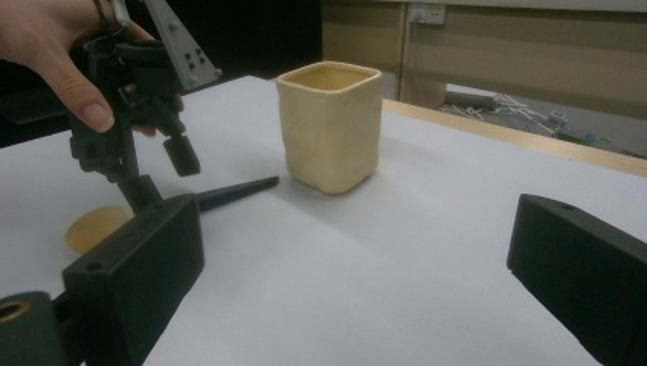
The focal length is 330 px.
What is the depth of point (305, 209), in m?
0.319
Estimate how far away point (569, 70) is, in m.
1.333
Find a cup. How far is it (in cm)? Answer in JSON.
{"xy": [318, 147], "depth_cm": 30.7}
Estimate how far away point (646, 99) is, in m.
1.239
